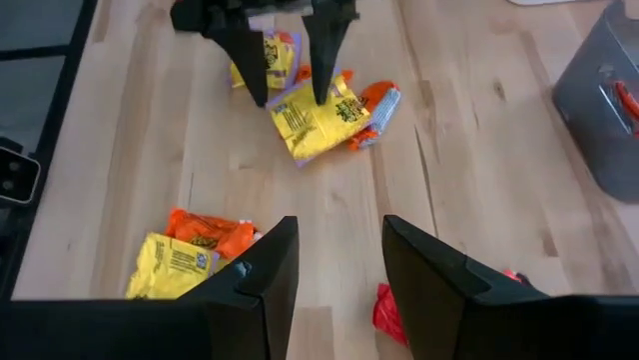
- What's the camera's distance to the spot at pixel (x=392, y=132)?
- It's about 0.297 m away.
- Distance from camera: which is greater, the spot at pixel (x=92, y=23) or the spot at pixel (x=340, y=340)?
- The spot at pixel (x=92, y=23).
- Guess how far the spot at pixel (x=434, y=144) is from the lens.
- The camera is 0.289 m from the spot at pixel (x=434, y=144).
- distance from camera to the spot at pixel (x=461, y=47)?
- It's roughly 0.325 m from the lens.
